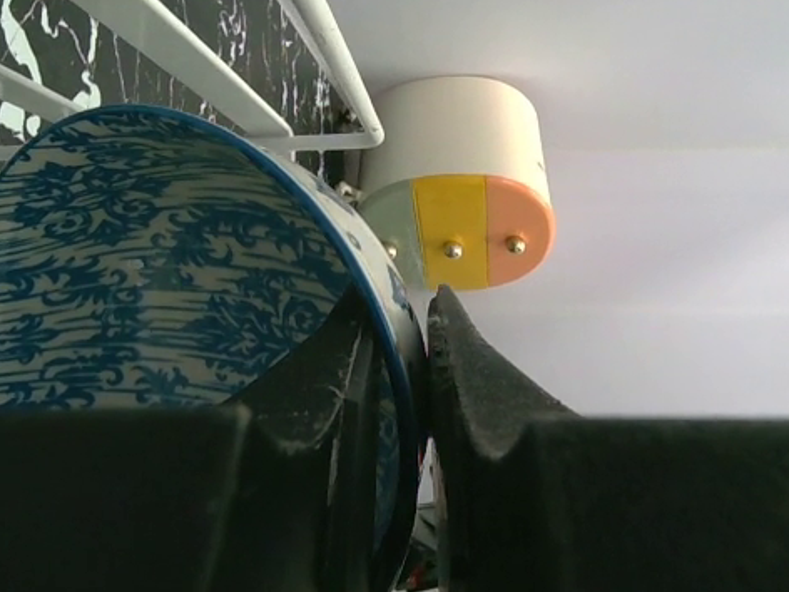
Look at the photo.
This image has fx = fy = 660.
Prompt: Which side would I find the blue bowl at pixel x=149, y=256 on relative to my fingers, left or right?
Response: Pretty sure it's left.

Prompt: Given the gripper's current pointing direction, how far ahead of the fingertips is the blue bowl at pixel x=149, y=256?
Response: Approx. 0.017 m.

